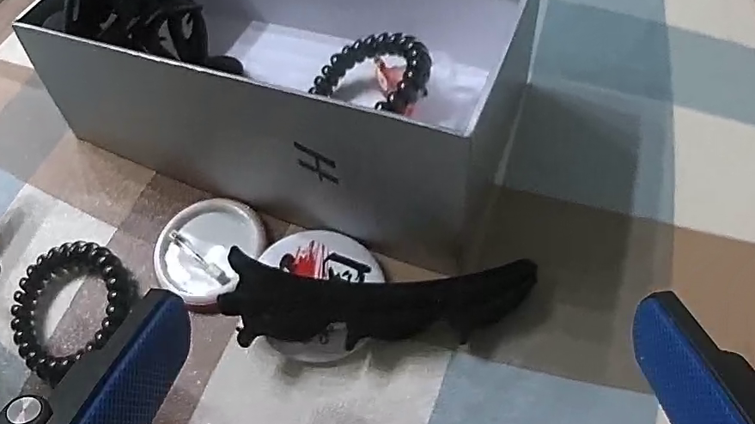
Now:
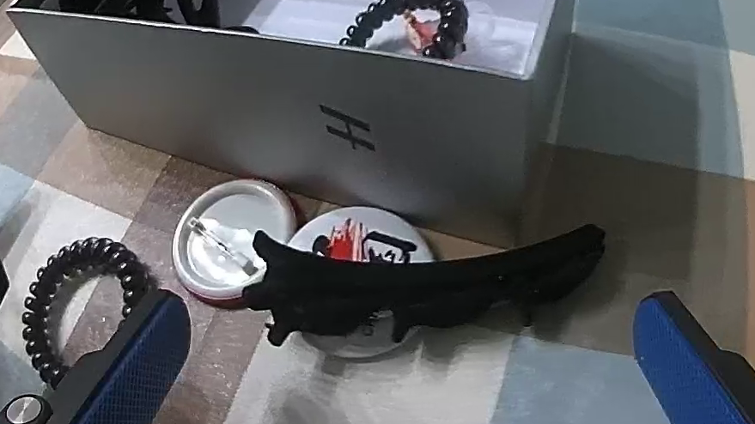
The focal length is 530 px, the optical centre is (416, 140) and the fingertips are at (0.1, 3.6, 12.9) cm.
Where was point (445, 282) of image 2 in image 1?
[394, 301]
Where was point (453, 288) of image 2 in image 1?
[400, 307]
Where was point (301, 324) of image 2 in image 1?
[266, 330]
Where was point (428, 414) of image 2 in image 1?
[373, 415]
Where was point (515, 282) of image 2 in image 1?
[454, 306]
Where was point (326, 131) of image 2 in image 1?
[297, 164]
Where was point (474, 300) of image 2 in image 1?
[418, 319]
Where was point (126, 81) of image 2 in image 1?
[120, 103]
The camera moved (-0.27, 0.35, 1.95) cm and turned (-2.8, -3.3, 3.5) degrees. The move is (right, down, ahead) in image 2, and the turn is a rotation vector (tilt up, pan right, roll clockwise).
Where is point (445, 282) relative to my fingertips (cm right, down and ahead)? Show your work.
Same point in image 1: (394, 301)
Lens distortion: too large to triangulate
Depth by eye ≈ 12.2 cm
Right of the camera = (x - centre x) × depth / focal length = (445 - 416) × 12.2 / 530 = 0.7 cm
Down from the camera = (y - centre y) × depth / focal length = (282 - 140) × 12.2 / 530 = 3.3 cm
From the fingertips = (right, down, depth) - fingertips = (0.7, 3.3, 12.2) - (0.1, 3.6, 12.9) = (0.6, -0.3, -0.7) cm
If I closed now, would that point be between the fingertips? yes
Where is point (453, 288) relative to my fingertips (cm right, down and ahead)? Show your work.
Same point in image 1: (400, 307)
Lens distortion: too large to triangulate
Depth by eye ≈ 12.1 cm
Right of the camera = (x - centre x) × depth / focal length = (453 - 416) × 12.1 / 530 = 0.8 cm
Down from the camera = (y - centre y) × depth / focal length = (288 - 140) × 12.1 / 530 = 3.4 cm
From the fingertips = (right, down, depth) - fingertips = (0.8, 3.4, 12.1) - (0.1, 3.6, 12.9) = (0.7, -0.2, -0.8) cm
If I closed now, would that point be between the fingertips? yes
